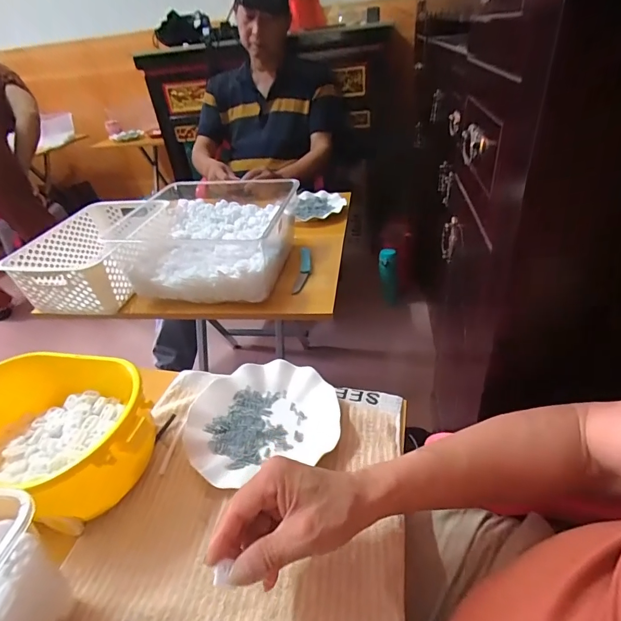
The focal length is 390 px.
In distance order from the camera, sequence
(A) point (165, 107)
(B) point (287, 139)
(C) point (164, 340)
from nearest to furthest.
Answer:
(C) point (164, 340)
(B) point (287, 139)
(A) point (165, 107)

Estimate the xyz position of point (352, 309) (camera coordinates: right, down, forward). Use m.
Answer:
(0.152, -0.003, 1.423)

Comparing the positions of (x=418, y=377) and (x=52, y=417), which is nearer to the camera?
(x=52, y=417)

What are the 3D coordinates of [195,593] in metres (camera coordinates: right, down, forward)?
(-0.103, 0.254, 0.354)

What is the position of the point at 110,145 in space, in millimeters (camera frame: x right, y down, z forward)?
(-1080, -891, 2129)

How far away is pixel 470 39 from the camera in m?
0.492

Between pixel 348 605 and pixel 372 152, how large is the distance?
4.633ft

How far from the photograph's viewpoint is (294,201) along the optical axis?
1.043 meters

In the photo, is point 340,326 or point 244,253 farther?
point 340,326

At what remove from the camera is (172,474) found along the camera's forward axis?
0.450 meters

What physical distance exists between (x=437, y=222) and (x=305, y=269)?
0.680 meters

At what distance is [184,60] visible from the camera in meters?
1.421

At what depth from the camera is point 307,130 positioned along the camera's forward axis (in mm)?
1293

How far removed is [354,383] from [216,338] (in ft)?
1.710

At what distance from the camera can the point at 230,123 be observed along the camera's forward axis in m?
1.351

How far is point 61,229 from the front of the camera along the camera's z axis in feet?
2.717

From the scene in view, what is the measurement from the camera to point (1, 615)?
0.875ft

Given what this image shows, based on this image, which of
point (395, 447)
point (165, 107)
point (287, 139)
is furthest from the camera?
point (165, 107)

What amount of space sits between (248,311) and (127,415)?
336 millimetres

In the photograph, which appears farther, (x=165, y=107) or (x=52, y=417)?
(x=165, y=107)

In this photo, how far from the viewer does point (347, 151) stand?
56.21 inches

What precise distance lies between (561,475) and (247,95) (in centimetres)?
138.1

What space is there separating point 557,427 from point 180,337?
1.045 meters
